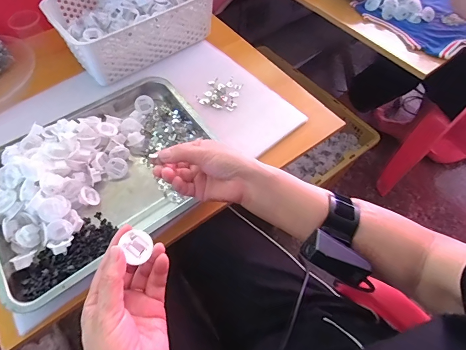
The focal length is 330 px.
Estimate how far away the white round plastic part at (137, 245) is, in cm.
34.2
